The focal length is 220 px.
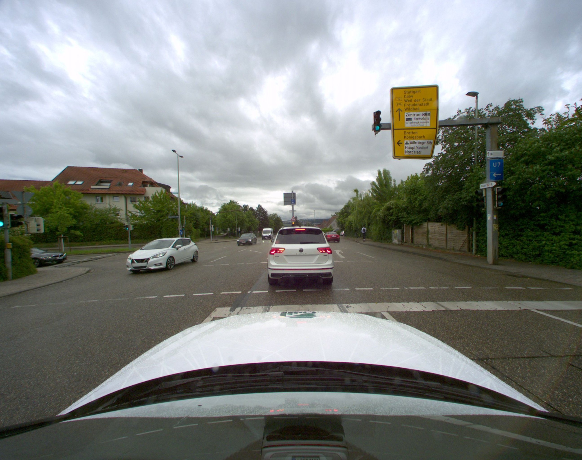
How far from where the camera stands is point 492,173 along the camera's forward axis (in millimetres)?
9360

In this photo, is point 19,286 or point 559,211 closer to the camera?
point 19,286

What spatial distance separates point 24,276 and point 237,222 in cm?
5011

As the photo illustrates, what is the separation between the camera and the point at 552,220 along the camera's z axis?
8.36 m

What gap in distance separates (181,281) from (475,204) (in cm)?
1348

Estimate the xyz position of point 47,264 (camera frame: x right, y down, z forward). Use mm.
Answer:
(-18546, 2638, 16297)

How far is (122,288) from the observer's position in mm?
6595

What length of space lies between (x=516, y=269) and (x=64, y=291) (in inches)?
601

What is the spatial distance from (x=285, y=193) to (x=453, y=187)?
26143mm

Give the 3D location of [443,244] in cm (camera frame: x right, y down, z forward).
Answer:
(1026, 105, 1503)

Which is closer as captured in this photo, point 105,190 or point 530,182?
point 530,182

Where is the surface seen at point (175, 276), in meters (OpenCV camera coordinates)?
(-4.51, 1.78, 8.22)

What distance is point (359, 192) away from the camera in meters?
34.9

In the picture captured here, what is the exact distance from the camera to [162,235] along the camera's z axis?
34.4m

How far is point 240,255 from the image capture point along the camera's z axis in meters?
14.5

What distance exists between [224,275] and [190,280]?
1.12 metres

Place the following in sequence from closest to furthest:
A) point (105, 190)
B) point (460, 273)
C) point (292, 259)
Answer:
point (292, 259), point (460, 273), point (105, 190)

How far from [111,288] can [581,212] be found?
15982 millimetres

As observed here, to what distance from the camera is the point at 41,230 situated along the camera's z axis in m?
12.3

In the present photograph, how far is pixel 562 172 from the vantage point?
7.39m

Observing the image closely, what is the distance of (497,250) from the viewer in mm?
10740

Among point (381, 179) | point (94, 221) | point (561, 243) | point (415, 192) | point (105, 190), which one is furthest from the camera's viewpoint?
point (105, 190)
